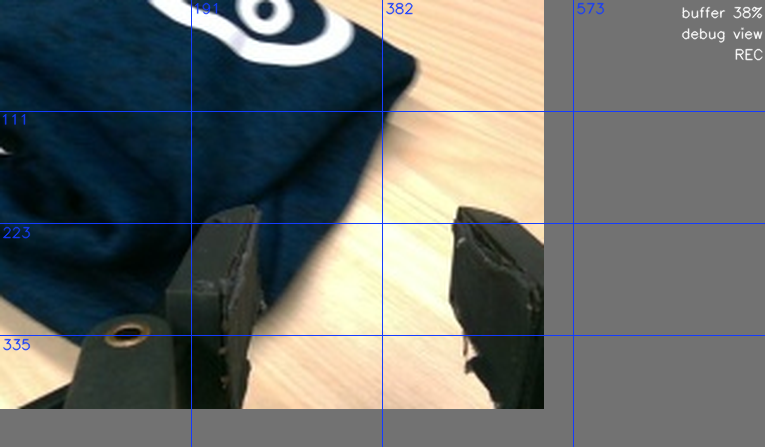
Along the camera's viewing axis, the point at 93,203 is 18.1 cm out.
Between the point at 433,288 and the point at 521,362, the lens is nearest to the point at 521,362.
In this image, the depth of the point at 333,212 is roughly 20.0 cm.
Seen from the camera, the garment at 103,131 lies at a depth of 18.9 cm.
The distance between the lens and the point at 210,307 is 7.2 cm.
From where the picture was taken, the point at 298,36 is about 21.4 cm away.
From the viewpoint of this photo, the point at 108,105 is 18.7 cm away.
